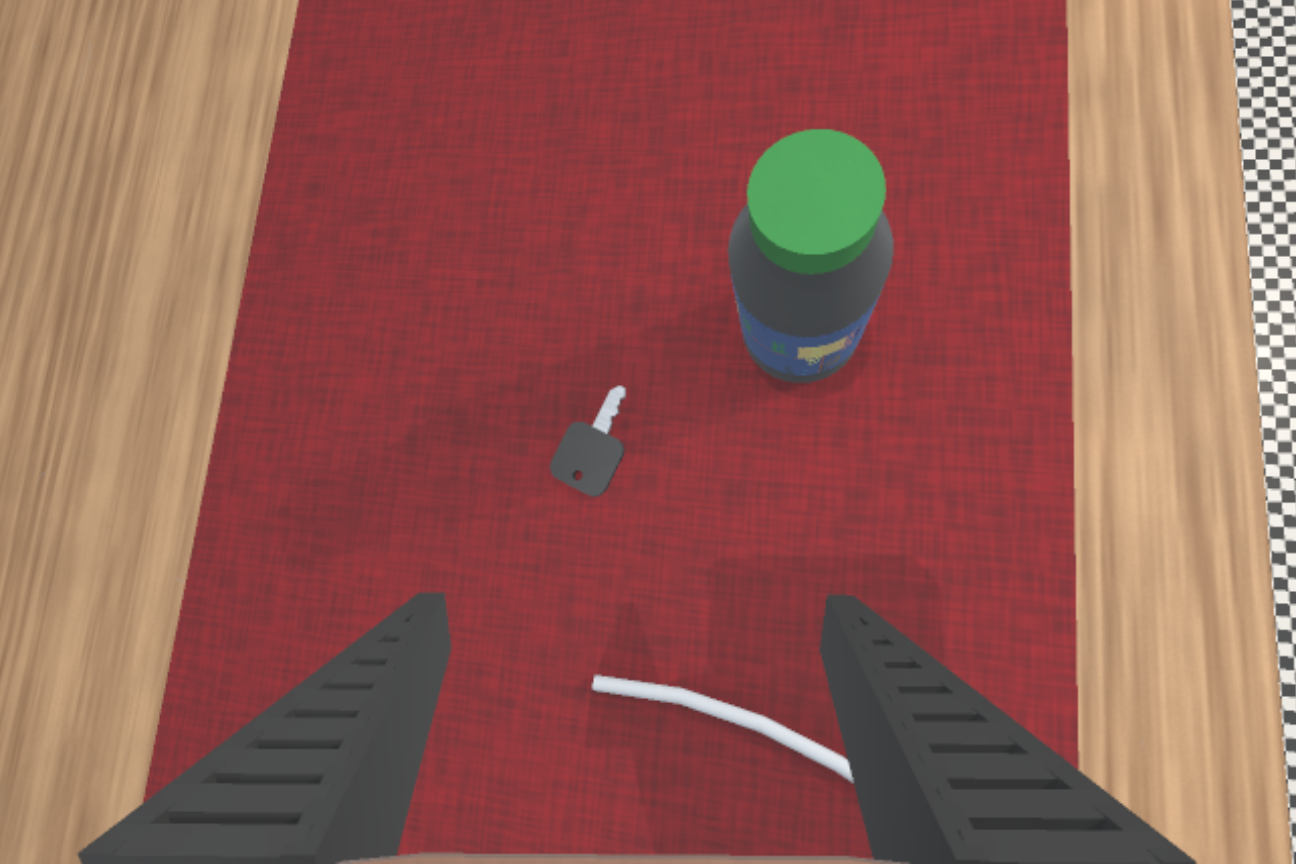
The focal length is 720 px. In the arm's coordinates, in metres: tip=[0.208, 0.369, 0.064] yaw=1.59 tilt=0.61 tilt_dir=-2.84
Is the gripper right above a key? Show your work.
Key: at (590, 451)
Spot straight below the gripper: (713, 567)
Offset right in the image ≈ -0.046 m
Offset up in the image ≈ 0.043 m
Image right, in the arm's axes = (cos(yaw), sin(yaw)) = (cos(1.59), sin(1.59)) = (-0.019, 1.000)
Image up, in the arm's axes = (-sin(yaw), cos(yaw)) = (-1.000, -0.019)
Move = offset right × image right + offset up × image up = -0.046 × (-0.019, 1.000) + 0.043 × (-1.000, -0.019) = (-0.042, -0.047) m
New position = tip + move = (0.208, 0.369) + (-0.042, -0.047) = (0.166, 0.322) m
Distance to move = √((-0.042)² + (-0.047)²) = 0.063 m
Lined up (within 0.02 m)? 0.063 ≥ 0.02, so no
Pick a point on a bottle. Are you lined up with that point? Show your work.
Bottle: at (810, 253)
Spot straight below the gripper: (713, 567)
Offset right in the image ≈ 0.032 m
Offset up in the image ≈ 0.074 m
Image right, in the arm's axes = (cos(yaw), sin(yaw)) = (cos(1.59), sin(1.59)) = (-0.019, 1.000)
Image up, in the arm's axes = (-sin(yaw), cos(yaw)) = (-1.000, -0.019)
Move = offset right × image right + offset up × image up = 0.032 × (-0.019, 1.000) + 0.074 × (-1.000, -0.019) = (-0.075, 0.031) m
New position = tip + move = (0.208, 0.369) + (-0.075, 0.031) = (0.133, 0.400) m
Distance to move = √((-0.075)² + 0.031²) = 0.081 m
Lined up (within 0.02 m)? 0.081 ≥ 0.02, so no
